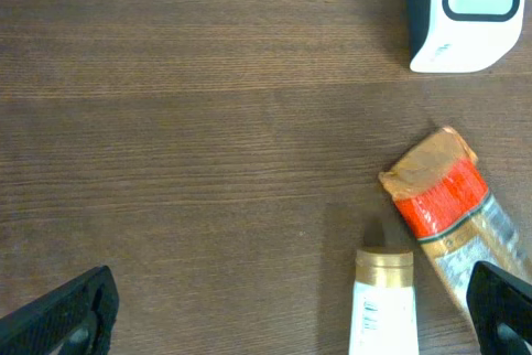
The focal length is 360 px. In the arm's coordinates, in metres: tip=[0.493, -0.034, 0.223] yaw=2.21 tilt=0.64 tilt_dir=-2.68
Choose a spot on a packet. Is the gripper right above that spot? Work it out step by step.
Packet: at (459, 222)
Where the gripper would land: (261, 239)
Gap right in the picture ≈ 0.177 m
Gap up in the picture ≈ 0.017 m
Picture right, in the arm's axes = (cos(yaw), sin(yaw)) = (cos(2.21), sin(2.21)) = (-0.597, 0.803)
Picture up, in the arm's axes = (-sin(yaw), cos(yaw)) = (-0.803, -0.597)
Move = gap right × picture right + gap up × picture up = 0.177 × (-0.597, 0.803) + 0.017 × (-0.803, -0.597) = (-0.119, 0.132) m
Goal = tip + move = (0.493, -0.034) + (-0.119, 0.132) = (0.374, 0.098) m
Distance to move = √((-0.119)² + 0.132²) = 0.178 m
Lined up (within 0.02 m)? 0.178 ≥ 0.02, so no
